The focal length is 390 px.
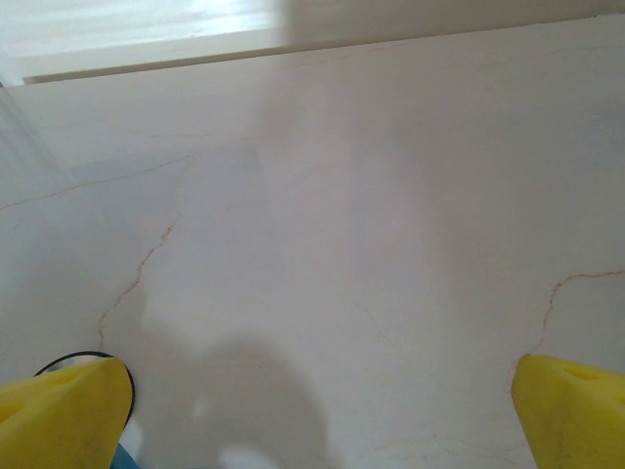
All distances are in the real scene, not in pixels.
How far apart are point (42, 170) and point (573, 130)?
0.39 m

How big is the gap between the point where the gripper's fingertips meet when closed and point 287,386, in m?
0.07

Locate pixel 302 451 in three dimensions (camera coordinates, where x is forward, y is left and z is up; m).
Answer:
(0.144, 0.004, -0.082)

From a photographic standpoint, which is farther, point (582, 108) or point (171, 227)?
point (582, 108)

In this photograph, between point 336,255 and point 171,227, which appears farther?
point 171,227

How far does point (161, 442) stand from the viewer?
15.0 centimetres

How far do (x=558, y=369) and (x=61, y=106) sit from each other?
0.42 metres

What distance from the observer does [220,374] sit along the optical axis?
6.58 inches

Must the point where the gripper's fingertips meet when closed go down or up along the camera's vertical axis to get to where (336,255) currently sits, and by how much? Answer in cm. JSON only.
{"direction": "up", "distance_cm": 2.3}

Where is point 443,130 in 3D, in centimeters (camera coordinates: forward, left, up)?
(27.7, -9.5, 7.5)

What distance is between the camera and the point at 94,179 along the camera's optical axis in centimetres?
27.3

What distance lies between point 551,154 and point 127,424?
11.07 inches

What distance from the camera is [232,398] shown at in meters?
0.16

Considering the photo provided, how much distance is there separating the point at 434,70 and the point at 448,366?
271 millimetres

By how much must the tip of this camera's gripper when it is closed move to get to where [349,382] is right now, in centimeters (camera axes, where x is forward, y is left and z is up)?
(6.7, -1.4, -2.7)

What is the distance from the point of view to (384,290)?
18.9 cm

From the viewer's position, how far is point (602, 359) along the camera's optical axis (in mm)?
158

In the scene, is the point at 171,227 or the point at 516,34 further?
the point at 516,34

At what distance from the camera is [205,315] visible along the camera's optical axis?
18.9cm

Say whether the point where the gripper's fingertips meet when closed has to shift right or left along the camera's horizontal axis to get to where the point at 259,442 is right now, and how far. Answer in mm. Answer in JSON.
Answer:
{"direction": "left", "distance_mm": 22}

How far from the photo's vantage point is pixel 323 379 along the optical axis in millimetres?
162

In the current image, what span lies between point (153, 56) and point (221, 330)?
1.147 ft

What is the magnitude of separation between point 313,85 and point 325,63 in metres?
0.04

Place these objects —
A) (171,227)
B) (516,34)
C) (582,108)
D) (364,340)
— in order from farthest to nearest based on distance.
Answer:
(516,34), (582,108), (171,227), (364,340)

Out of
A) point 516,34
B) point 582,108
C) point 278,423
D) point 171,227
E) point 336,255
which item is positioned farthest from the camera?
point 516,34

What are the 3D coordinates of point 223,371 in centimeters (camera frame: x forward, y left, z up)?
(16.8, 3.9, -6.0)

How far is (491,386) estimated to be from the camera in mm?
155
